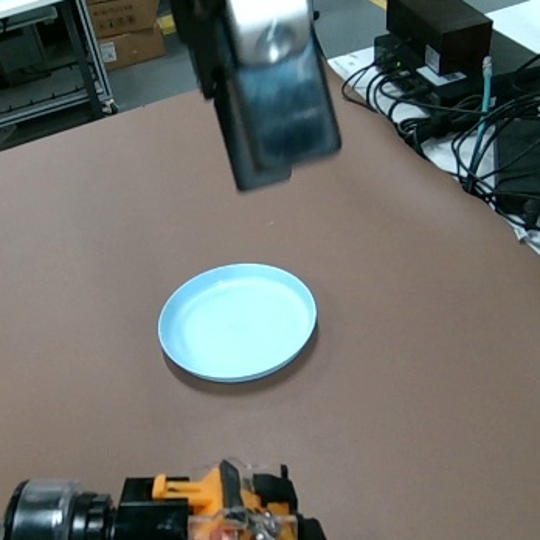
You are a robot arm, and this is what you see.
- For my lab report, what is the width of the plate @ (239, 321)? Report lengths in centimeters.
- That'd be about 18 cm.
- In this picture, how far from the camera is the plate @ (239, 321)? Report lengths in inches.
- The plate @ (239, 321) sits about 28 in away.
